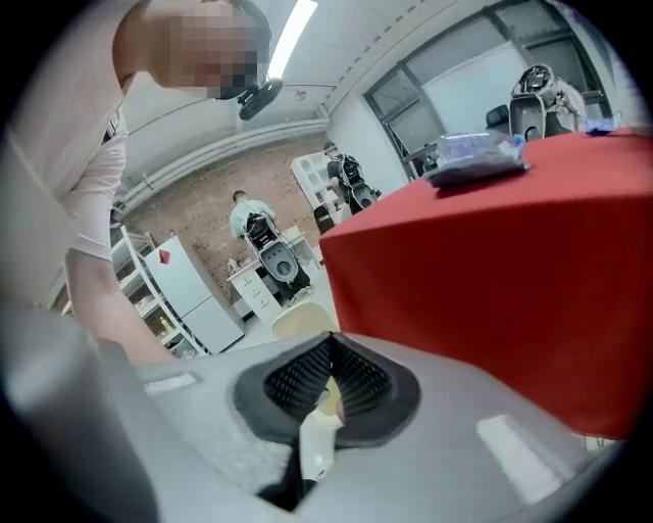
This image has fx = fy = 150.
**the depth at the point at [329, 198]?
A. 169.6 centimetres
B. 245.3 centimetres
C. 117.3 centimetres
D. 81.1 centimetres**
B

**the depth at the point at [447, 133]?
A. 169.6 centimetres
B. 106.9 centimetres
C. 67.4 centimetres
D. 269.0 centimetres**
A

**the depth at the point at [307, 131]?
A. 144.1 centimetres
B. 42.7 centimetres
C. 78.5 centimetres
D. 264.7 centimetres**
D

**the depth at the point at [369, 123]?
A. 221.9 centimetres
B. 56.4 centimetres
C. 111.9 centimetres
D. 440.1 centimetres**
A

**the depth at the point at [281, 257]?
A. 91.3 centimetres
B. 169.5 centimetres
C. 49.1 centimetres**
B

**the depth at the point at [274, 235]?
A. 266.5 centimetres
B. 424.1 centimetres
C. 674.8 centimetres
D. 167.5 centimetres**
D

